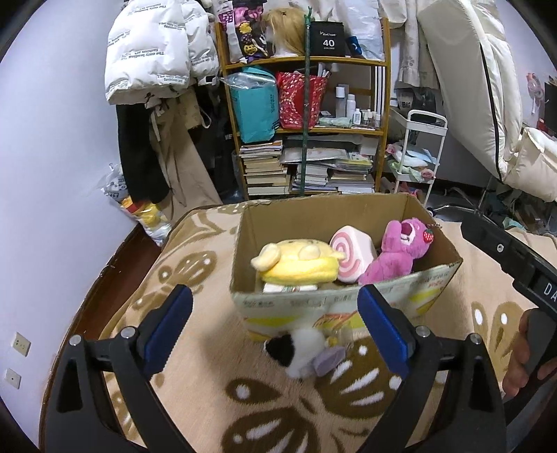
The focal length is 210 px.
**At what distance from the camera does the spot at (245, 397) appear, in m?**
0.189

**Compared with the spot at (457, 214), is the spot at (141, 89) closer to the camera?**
yep

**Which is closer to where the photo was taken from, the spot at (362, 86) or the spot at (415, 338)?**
spot at (415, 338)

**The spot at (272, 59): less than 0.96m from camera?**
yep

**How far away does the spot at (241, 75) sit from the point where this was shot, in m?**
0.701

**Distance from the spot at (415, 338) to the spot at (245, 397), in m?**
0.219

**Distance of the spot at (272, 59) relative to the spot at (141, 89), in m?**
0.527

